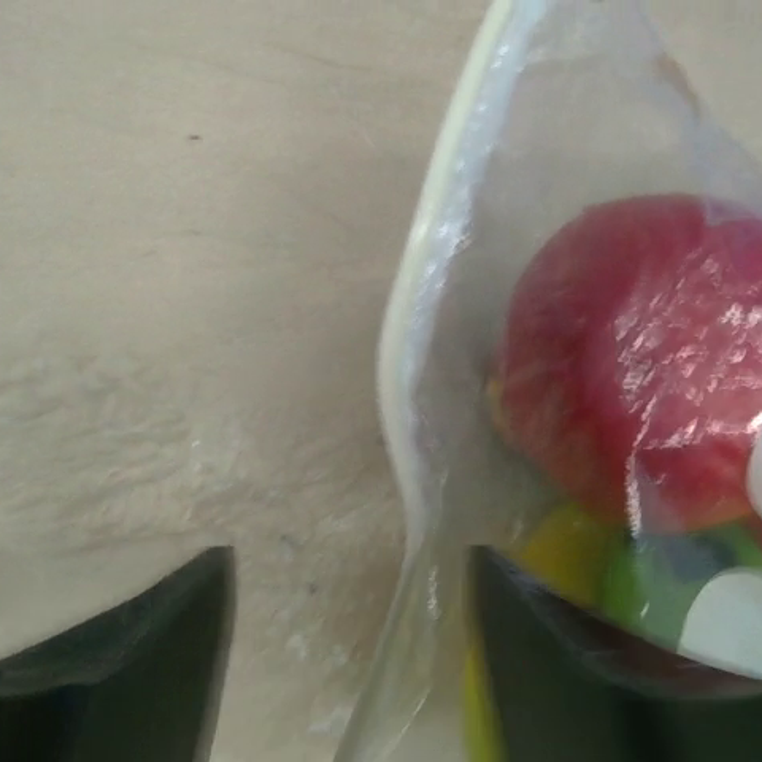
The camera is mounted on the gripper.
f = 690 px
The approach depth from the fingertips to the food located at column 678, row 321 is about 4.1 cm.
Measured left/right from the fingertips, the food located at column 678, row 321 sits 7.6 cm right.
